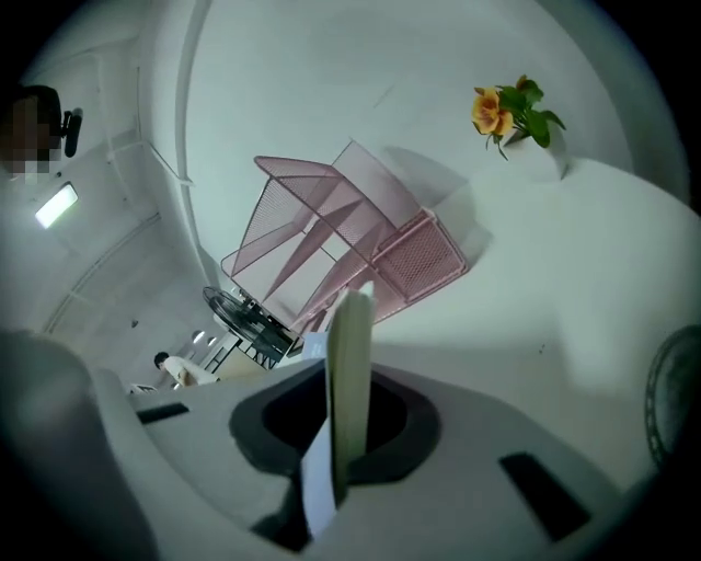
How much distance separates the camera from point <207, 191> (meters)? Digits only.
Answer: 0.851
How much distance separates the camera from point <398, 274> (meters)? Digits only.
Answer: 0.194
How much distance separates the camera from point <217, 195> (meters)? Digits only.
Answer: 0.831
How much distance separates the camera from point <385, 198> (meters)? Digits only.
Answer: 0.425
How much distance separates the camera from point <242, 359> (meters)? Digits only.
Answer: 2.292
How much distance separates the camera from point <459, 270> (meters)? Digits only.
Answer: 0.164
